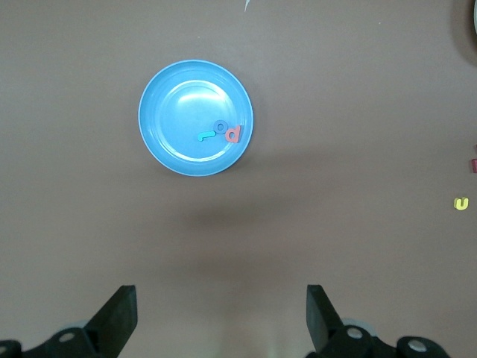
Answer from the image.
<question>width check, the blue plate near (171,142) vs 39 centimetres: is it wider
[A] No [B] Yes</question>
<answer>A</answer>
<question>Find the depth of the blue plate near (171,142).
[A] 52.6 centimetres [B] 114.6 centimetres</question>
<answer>A</answer>
